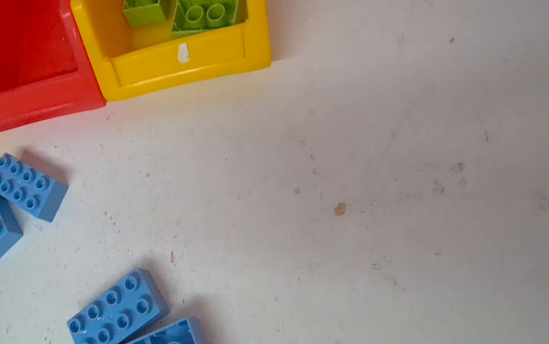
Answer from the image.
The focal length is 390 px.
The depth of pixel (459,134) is 27 cm.
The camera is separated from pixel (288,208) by 27 cm.
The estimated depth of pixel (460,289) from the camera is 25 cm.
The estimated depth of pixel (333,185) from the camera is 27 cm.
